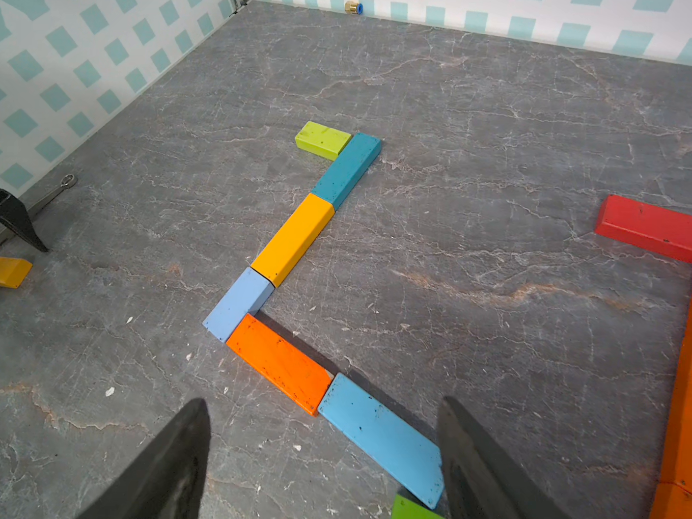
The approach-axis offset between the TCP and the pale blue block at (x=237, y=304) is 0.167 m.
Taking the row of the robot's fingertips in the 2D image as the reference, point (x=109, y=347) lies above it.
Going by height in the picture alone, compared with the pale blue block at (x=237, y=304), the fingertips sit lower.
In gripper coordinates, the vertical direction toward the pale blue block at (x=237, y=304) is down.
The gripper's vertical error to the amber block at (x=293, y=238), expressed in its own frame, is 0.050 m down.
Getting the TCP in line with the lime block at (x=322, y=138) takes 0.004 m to the left and 0.016 m up.
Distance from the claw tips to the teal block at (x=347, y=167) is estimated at 0.270 m.
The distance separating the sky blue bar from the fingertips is 0.143 m.
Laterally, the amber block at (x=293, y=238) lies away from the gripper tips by 0.030 m to the left.
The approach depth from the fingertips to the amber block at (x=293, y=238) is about 0.211 m.
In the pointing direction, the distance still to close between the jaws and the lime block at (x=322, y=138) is 0.312 m.
